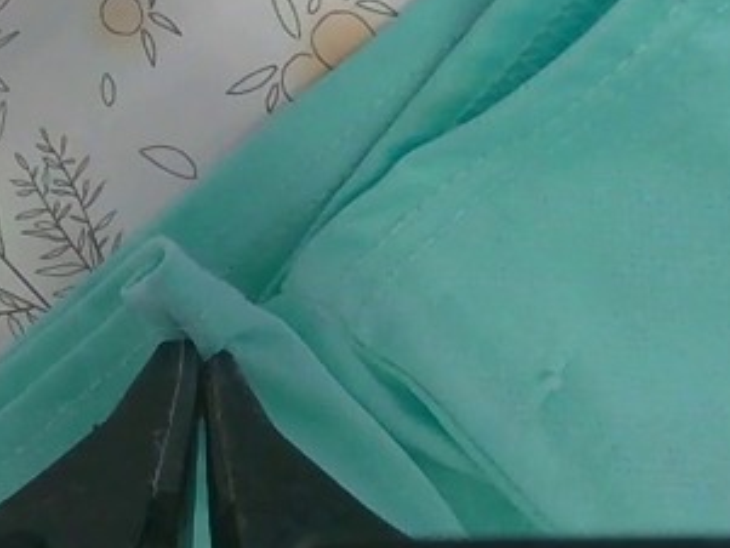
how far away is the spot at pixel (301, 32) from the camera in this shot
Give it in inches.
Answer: 6.9 in
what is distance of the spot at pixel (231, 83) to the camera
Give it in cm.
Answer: 17.6 cm
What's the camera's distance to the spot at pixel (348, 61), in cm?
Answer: 17.5 cm
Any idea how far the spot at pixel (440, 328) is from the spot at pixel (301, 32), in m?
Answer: 0.060 m
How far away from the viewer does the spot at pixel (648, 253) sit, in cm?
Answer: 18.0 cm
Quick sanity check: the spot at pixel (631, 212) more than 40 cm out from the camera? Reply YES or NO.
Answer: NO
